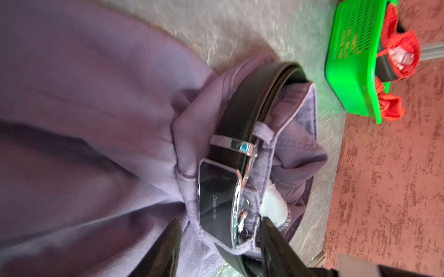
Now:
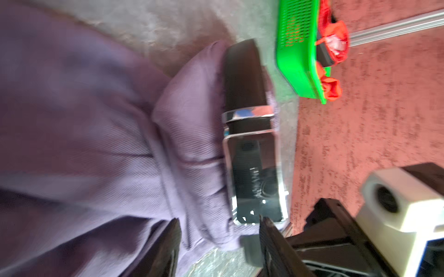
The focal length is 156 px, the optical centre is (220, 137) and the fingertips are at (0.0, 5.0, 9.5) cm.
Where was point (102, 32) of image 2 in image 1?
[178, 41]
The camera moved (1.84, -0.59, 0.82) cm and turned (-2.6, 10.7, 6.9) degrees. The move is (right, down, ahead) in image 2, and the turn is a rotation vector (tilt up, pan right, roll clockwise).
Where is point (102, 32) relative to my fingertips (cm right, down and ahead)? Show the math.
Same point in image 1: (178, 41)
Lens distortion: small
Corrected for the turn = (178, 41) rotated by (2.6, -10.7, -6.9) degrees = (129, 31)
Disparity in x = 129 - 102 = 27 px
Pixels from centre = 129 - 220 = -91 px
Depth = (focal length × move right - pixels from centre × move ahead) / disparity = (156 × 1.84 - (-91) × 0.82) / 27 = (287.04 - (-74.62)) / 27 = 361.66 / 27 = 13.4 cm
Right of the camera ≈ -10.2 cm
Down from the camera ≈ -8.5 cm
Offset = (right, down, depth) - fingertips = (-10.2, -8.5, 13.4) - (0.0, 5.0, 9.5) = (-10.2, -13.5, 3.9) cm
Between the fingers? no
